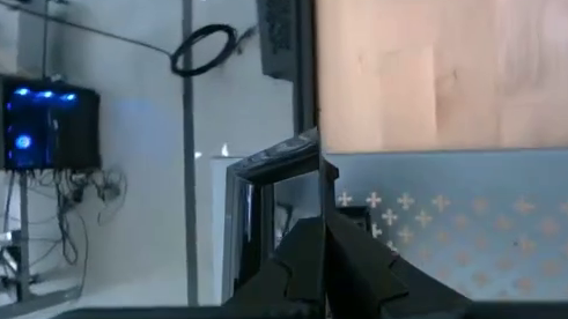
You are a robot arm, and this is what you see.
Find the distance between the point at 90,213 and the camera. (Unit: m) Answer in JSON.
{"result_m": 2.23}

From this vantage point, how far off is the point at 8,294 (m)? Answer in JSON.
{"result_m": 2.30}

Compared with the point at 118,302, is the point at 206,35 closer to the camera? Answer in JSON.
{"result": true}

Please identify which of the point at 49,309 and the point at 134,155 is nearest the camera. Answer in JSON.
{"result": "point at 134,155"}

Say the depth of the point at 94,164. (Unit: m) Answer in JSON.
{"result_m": 2.15}

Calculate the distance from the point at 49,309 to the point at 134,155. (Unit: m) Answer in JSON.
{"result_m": 1.37}

